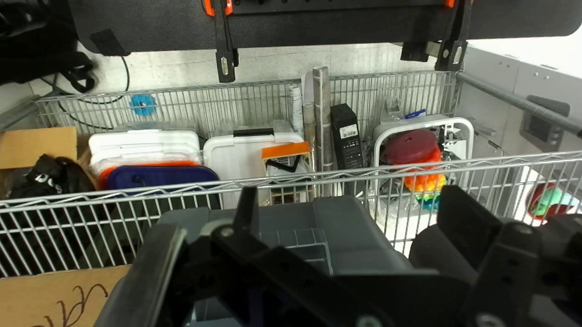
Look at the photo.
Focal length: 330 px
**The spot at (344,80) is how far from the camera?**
110.9 cm

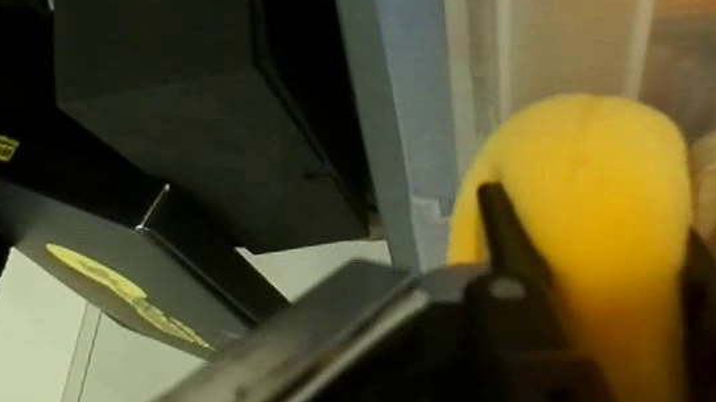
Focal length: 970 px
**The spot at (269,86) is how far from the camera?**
26.5 cm

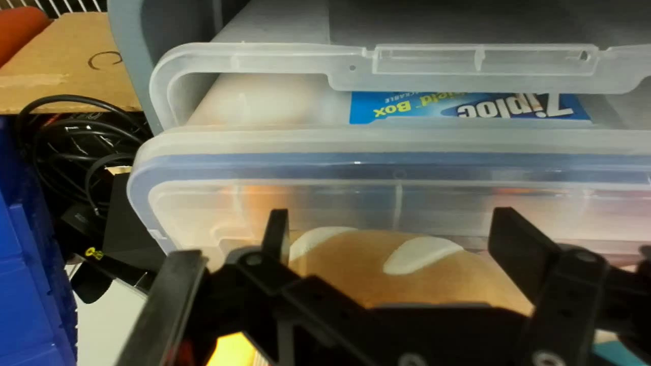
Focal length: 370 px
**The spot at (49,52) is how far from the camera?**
42.6 cm

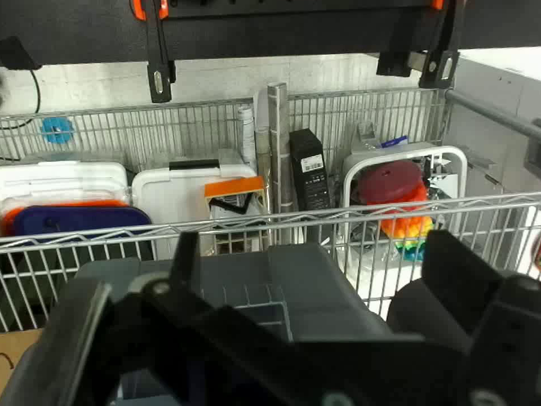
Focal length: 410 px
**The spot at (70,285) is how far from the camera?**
47.9 cm

